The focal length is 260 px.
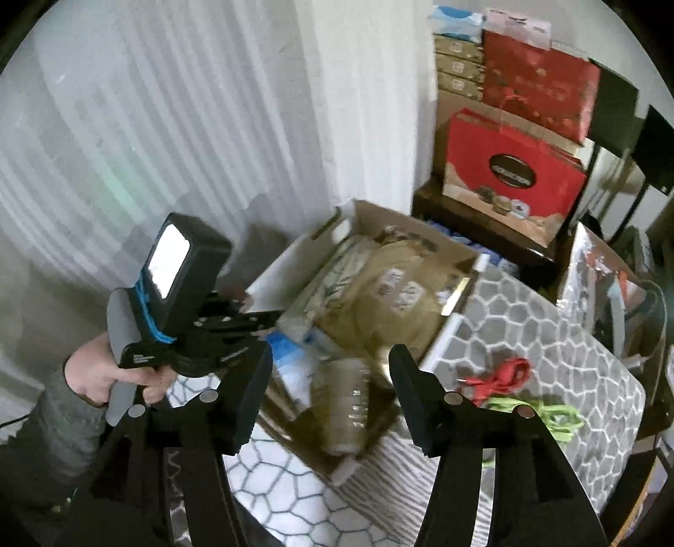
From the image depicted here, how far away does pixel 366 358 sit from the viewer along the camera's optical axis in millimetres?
206

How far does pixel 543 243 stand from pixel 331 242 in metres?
0.567

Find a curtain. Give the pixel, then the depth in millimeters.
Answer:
[169, 126], 281 millimeters

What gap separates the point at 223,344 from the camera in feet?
0.638

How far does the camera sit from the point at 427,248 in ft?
0.929

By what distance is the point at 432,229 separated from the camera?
26.3 centimetres

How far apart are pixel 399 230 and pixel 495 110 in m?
0.465

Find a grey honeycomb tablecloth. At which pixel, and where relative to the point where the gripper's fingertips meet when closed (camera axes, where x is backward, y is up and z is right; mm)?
(548,328), offset (-104, -27, 268)

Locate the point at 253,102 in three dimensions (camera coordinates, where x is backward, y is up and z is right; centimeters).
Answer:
(-31.2, 26.3, -11.7)

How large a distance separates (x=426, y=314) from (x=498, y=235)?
0.511 m

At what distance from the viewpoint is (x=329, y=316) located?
22.2 centimetres

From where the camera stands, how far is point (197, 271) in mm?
159

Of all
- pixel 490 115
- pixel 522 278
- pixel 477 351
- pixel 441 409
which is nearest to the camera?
pixel 441 409

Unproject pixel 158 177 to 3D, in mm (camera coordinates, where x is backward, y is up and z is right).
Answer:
(-327, 162, -280)

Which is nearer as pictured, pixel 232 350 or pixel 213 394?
pixel 213 394

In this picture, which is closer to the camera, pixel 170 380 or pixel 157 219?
pixel 170 380

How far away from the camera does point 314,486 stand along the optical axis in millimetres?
196

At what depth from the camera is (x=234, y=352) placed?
0.197 m

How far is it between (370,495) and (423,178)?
0.727 metres
